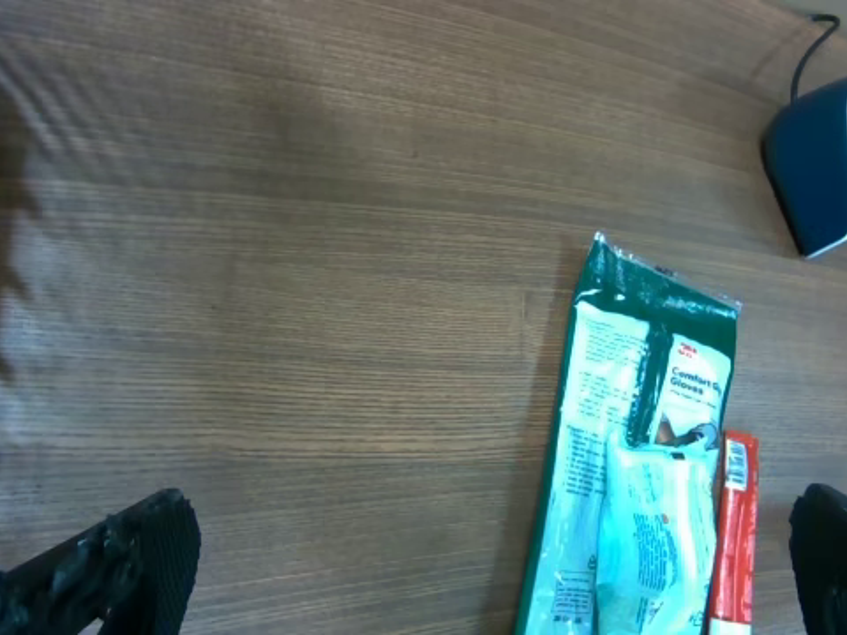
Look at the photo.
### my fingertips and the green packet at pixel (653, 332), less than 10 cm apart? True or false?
false

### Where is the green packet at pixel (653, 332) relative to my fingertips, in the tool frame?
right by 10.1 cm, down by 9.8 cm and forward by 25.8 cm

